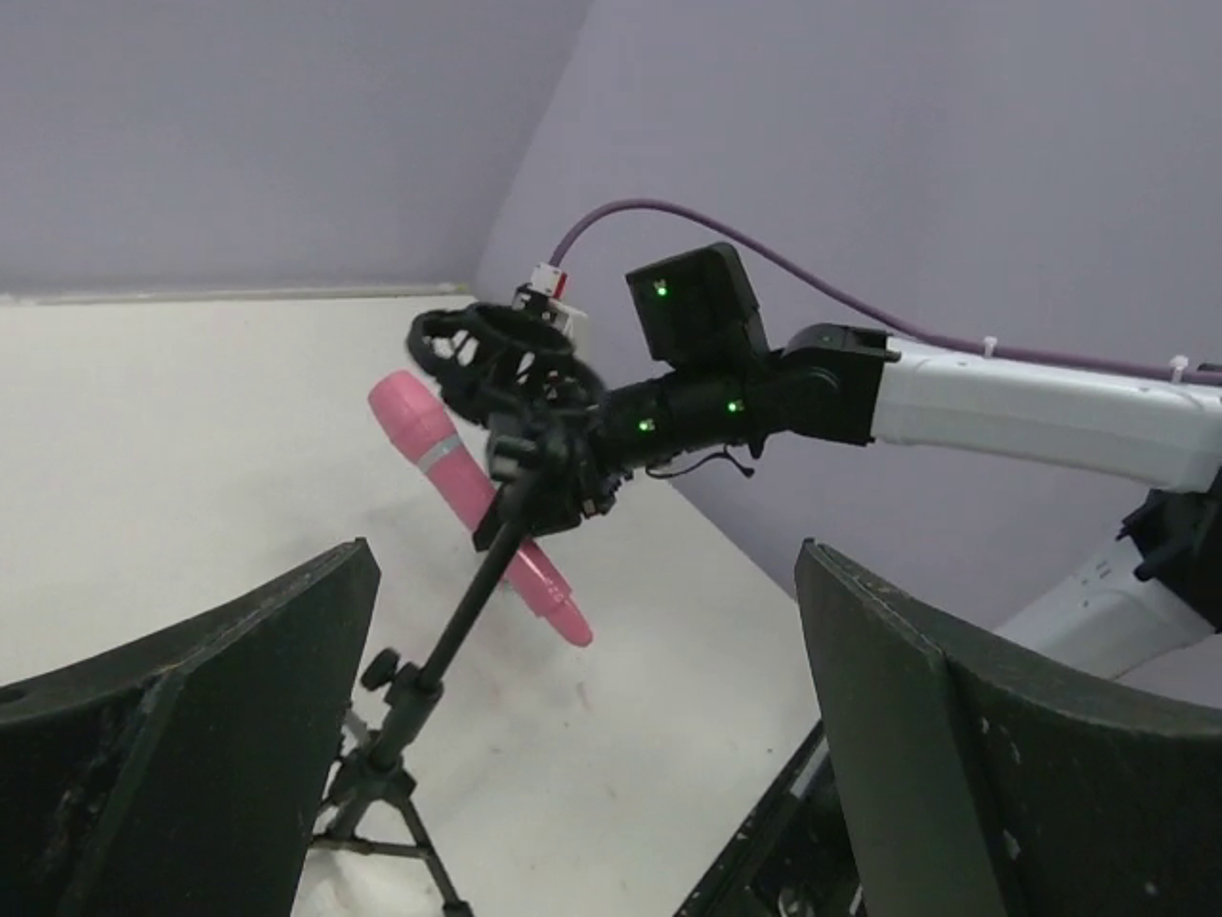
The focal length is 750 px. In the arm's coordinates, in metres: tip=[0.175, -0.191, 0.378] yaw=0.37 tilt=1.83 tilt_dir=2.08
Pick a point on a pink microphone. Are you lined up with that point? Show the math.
Pink microphone: at (409, 411)
Spot straight below the gripper: below the image
Gap right in the image ≈ -0.051 m
Gap up in the image ≈ 0.348 m
Image right, in the arm's axes = (cos(yaw), sin(yaw)) = (cos(0.37), sin(0.37)) = (0.932, 0.362)
Image up, in the arm's axes = (-sin(yaw), cos(yaw)) = (-0.362, 0.932)
Move = gap right × image right + gap up × image up = -0.051 × (0.932, 0.362) + 0.348 × (-0.362, 0.932) = (-0.174, 0.306) m
Goal = tip + move = (0.175, -0.191) + (-0.174, 0.306) = (0.001, 0.115) m
Length of the move = √((-0.174)² + 0.306²) = 0.352 m
Lined up (within 0.02 m)? 0.352 ≥ 0.02, so no
